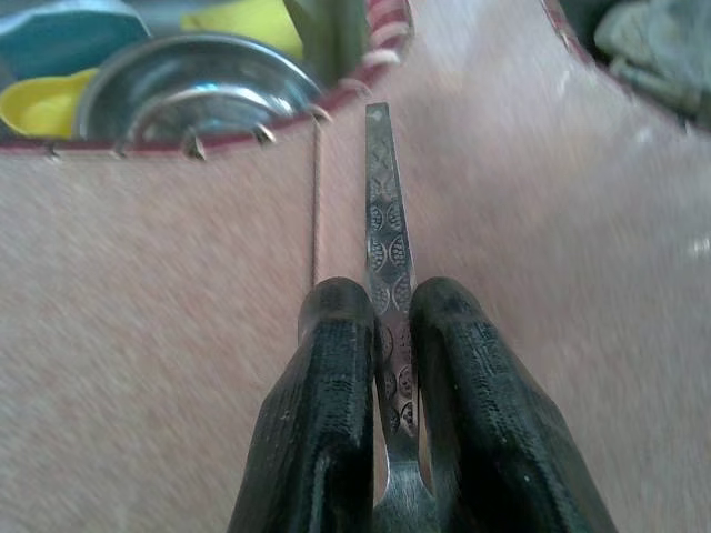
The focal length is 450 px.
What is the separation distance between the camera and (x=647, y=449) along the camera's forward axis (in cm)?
9.8

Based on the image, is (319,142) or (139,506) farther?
(319,142)

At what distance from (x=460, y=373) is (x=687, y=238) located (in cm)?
10.9

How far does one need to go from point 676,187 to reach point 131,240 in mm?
164

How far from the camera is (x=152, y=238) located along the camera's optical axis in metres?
0.116

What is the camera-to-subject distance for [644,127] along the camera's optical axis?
0.155 meters

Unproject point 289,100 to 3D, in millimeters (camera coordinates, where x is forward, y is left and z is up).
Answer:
(282, 43, 106)

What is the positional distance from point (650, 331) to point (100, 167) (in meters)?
0.156

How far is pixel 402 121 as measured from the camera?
146 millimetres

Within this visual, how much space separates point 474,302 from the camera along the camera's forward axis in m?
0.094

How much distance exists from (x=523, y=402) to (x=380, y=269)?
5.6 cm

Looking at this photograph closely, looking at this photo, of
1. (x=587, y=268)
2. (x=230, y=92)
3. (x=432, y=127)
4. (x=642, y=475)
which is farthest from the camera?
(x=230, y=92)

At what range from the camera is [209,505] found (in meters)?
0.087

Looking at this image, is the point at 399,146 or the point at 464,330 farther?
the point at 399,146

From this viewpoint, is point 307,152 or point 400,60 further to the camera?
point 400,60

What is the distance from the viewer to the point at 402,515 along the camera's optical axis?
0.077 meters

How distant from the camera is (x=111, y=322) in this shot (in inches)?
4.09

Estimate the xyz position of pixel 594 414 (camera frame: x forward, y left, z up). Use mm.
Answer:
(101, -55, -34)

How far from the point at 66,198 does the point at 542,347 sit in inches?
5.16

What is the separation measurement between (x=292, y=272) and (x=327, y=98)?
0.070m

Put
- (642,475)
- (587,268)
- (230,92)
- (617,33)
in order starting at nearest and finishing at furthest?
(642,475)
(587,268)
(230,92)
(617,33)

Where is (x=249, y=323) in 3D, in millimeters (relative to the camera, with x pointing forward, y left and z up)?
(106, 26, -14)

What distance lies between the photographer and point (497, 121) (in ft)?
0.493
